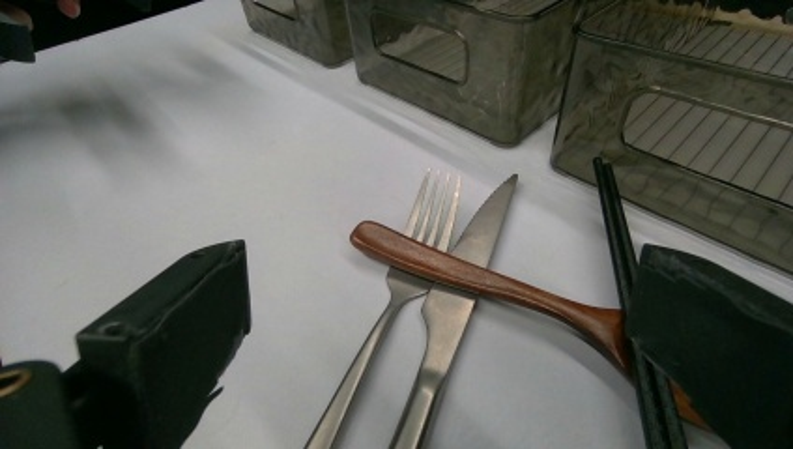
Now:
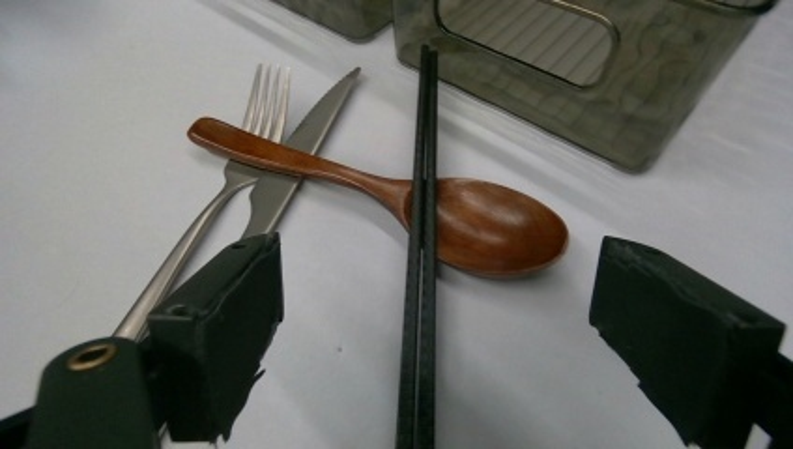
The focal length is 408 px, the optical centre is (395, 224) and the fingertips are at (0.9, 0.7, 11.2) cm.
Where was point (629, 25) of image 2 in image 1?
out of view
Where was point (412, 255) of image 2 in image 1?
[647, 414]
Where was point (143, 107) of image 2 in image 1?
[291, 203]
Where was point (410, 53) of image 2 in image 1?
[565, 161]
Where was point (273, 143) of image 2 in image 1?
[445, 254]
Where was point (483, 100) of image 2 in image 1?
[664, 217]
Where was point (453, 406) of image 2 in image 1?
out of view
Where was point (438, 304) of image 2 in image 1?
out of view
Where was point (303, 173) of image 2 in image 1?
[484, 291]
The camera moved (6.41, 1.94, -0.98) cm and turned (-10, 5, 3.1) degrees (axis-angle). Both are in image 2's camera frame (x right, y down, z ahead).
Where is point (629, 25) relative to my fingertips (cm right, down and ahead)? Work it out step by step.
Match in image 1: out of view, so can't triangulate
Estimated depth ≈ 14.1 cm
Right of the camera ≈ 8.2 cm
Down from the camera ≈ -7.0 cm
From the fingertips = (right, down, depth) − fingertips = (8.2, -7.0, 14.1) − (0.9, 0.7, 11.2) = (7.3, -7.7, 2.9) cm
Would closing now pinch that exact spot? no
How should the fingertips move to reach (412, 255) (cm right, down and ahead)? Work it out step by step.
Match in image 1: (647, 414)
Lens distortion: small
With the camera's turn undone = (647, 414) rotated by (10, -5, -3.1) degrees = (595, 315)
Shift in x = 595 − 412 = 183 px
Pixels from centre = 595 − 395 = 200 px
Depth = (focal length × move right − pixels from centre × move ahead) / shift = (408 × 6.41 − 200 × (-0.98)) / 183 = (2615.28 − (-196)) / 183 = 2811.28 / 183 = 15.4 cm
Right of the camera = (x − centre x) × depth / focal length = (412 − 395) × 15.4 / 408 = 0.6 cm
Down from the camera = (y − centre y) × depth / focal length = (255 − 224) × 15.4 / 408 = 1.2 cm
From the fingertips = (right, down, depth) − fingertips = (0.6, 1.2, 15.4) − (0.9, 0.7, 11.2) = (-0.3, 0.5, 4.2) cm
Would closing now pinch that exact spot? no
